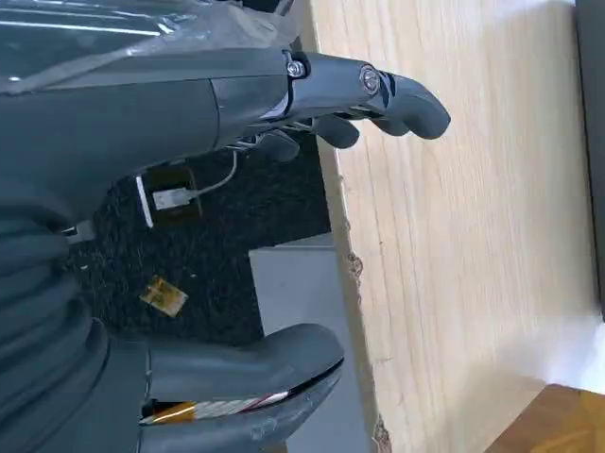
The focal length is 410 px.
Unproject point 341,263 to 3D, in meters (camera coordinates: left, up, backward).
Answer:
(-0.024, -0.022, -0.236)

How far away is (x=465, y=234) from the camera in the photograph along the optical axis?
285 millimetres

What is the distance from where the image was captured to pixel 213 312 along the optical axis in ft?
3.067

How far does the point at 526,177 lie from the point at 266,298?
24.8 cm

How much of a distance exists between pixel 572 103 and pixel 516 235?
0.563ft

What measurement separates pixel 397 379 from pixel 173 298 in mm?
727

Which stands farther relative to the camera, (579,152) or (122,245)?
(122,245)

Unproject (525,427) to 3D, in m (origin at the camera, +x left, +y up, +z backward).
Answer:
(-0.176, -0.159, -0.299)

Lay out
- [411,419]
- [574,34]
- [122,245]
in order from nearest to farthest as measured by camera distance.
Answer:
[411,419]
[574,34]
[122,245]

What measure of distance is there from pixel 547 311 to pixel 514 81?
20.7 centimetres

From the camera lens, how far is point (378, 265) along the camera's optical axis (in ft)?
0.787

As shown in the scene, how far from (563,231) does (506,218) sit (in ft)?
0.330

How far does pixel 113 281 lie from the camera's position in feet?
2.730

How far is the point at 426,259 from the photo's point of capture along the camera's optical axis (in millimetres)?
263

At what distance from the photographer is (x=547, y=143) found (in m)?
0.351

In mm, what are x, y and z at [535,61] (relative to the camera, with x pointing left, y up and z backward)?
(-210, 150, -343)

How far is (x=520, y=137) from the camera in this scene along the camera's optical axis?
0.327m

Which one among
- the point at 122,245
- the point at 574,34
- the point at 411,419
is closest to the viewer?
the point at 411,419

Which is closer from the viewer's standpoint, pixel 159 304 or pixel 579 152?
pixel 579 152

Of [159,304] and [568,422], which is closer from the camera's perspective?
[568,422]

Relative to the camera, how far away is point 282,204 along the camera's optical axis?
1034 millimetres

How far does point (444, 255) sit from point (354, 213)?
0.084 m

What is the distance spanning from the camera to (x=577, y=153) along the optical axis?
381mm
